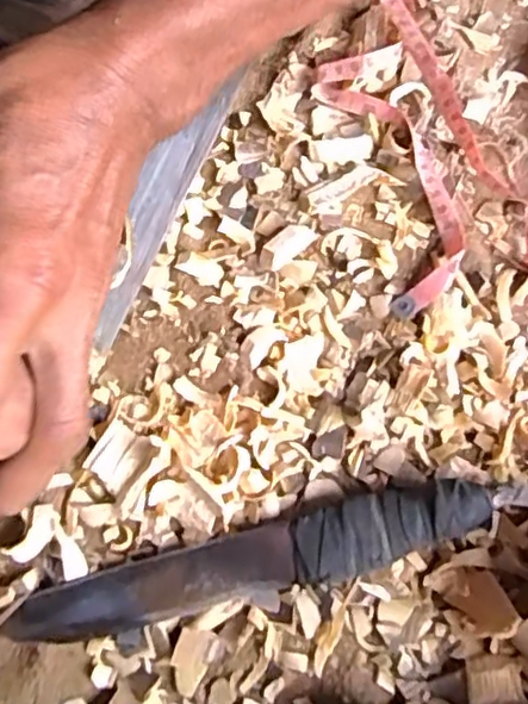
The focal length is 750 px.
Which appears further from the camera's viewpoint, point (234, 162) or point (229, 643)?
point (234, 162)

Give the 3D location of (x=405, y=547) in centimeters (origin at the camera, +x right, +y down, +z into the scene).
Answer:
(7.3, 10.0, 39.2)

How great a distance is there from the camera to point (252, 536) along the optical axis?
0.401 meters

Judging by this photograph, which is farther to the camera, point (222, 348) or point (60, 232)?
point (222, 348)

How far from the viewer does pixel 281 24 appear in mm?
267

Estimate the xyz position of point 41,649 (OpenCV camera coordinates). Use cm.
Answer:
(-11.5, 15.3, 39.9)

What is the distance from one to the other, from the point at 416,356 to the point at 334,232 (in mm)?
89

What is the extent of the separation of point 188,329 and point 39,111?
207 mm

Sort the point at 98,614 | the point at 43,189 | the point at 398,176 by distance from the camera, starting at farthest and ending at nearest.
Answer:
the point at 398,176 > the point at 98,614 > the point at 43,189

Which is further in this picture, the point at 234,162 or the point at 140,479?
the point at 234,162

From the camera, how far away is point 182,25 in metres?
0.252

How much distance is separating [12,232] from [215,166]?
0.793 feet

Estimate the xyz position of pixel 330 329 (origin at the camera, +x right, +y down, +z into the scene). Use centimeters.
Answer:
(3.9, -1.4, 43.4)

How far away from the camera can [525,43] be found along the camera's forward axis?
0.475m

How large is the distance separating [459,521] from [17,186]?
274 millimetres

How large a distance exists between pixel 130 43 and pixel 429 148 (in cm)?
25.3

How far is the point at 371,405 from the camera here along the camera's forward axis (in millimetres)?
418

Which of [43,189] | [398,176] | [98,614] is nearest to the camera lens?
[43,189]

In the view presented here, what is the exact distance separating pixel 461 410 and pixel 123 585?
20.6 cm

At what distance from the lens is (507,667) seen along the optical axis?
0.385 m

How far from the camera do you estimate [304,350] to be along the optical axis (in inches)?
16.92

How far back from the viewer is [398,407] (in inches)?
16.46

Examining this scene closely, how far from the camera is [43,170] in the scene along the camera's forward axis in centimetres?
24.1
